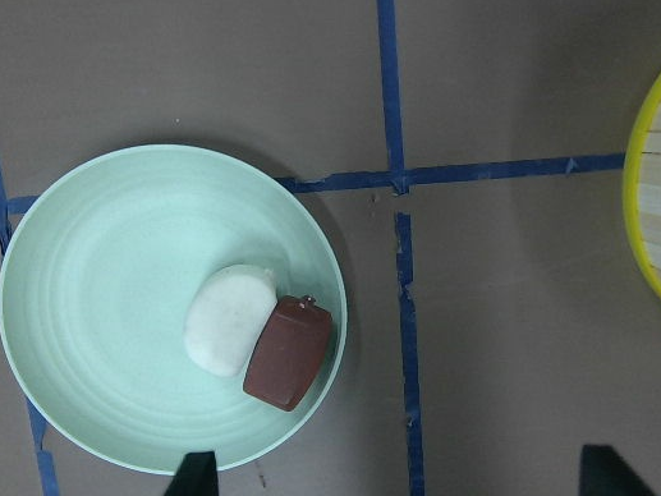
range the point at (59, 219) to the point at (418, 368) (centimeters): 24
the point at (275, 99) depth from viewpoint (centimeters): 35
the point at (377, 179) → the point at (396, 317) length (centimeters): 9
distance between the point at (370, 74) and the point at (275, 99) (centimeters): 6
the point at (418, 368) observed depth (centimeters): 38
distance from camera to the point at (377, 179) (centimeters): 36
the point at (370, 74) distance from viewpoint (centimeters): 35
